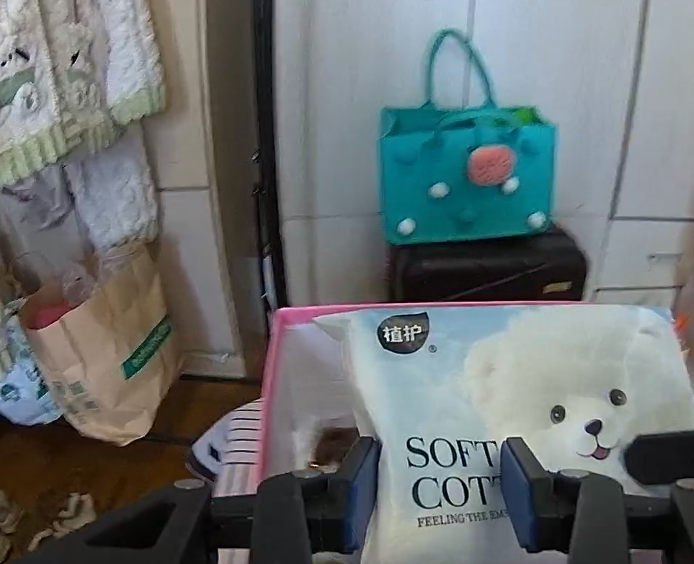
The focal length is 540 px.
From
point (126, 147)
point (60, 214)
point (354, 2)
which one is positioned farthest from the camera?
point (60, 214)

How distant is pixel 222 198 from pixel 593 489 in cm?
117.1

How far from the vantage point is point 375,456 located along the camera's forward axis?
13.7cm

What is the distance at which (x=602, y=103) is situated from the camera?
93.8 cm

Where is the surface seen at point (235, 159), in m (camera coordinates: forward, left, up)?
(1.216, 0.264, 0.284)

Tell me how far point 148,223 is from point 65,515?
25.49 inches

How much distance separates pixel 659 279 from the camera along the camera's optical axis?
3.749 feet

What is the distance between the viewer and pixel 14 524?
3.083 ft

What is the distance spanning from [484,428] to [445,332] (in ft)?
0.109

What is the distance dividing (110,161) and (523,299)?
2.774 ft

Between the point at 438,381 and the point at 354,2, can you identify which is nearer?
the point at 438,381

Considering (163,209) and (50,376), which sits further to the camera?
(163,209)

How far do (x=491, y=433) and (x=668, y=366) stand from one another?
74 millimetres

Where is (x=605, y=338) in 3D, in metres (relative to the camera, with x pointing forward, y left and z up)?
(0.171, -0.090, -0.019)

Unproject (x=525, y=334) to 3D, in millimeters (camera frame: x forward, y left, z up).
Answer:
(171, -59, -17)

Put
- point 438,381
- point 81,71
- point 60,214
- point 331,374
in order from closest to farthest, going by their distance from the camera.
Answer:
1. point 438,381
2. point 331,374
3. point 81,71
4. point 60,214

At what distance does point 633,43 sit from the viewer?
871mm

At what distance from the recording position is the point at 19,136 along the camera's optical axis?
0.664 meters

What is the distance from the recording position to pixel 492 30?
0.881 meters

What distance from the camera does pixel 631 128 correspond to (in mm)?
960

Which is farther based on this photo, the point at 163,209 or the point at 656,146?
the point at 163,209

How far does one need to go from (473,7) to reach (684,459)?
0.917m

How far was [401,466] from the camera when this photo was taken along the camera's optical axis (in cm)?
14.0
